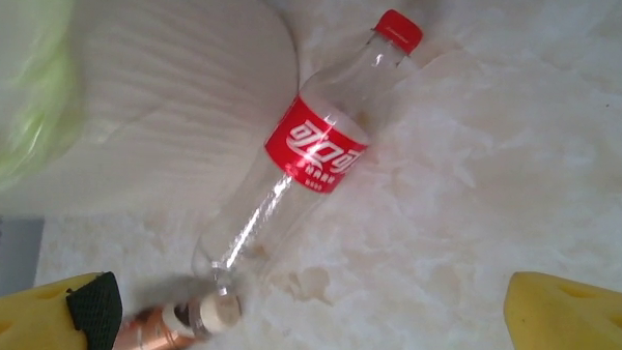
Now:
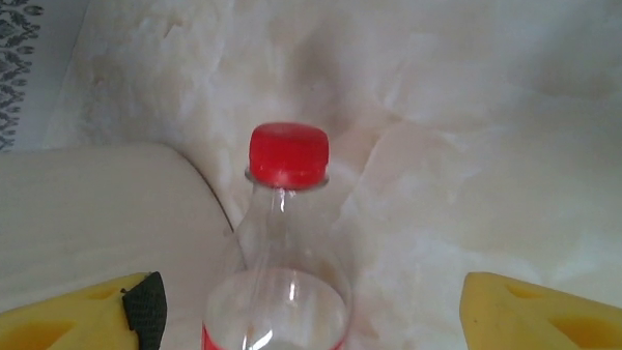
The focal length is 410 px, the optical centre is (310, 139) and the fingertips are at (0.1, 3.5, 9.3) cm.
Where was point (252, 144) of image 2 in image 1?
[385, 15]
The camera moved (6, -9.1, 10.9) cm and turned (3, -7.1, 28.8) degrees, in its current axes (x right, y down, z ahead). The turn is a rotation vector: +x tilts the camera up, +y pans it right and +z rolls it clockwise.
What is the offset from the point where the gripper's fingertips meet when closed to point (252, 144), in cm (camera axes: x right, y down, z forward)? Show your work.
Same point in image 1: (385, 15)
Lens distortion: small
Without the rotation = (385, 15) rotated by (-3, 7.1, -28.8) degrees = (370, 2)
Parallax in y = 2 - 144 = -142 px
Pixels from centre = 2 - 139 = -137 px
Depth = (focal length · move down - pixels from centre · move ahead) / parallax = (410 · (-9.1) - (-137) · 10.9) / (-142) = (-3731 - (-1493.3)) / (-142) = -2237.7 / (-142) = 15.8 cm
Right of the camera = (x - centre x) · depth / focal length = (252 - 310) · 15.8 / 410 = -2.2 cm
Down from the camera = (y - centre y) · depth / focal length = (144 - 139) · 15.8 / 410 = 0.2 cm
From the fingertips = (right, down, depth) - fingertips = (-2.2, 0.2, 15.8) - (0.1, 3.5, 9.3) = (-2.3, -3.3, 6.5) cm
Would closing now pinch that exact spot? no
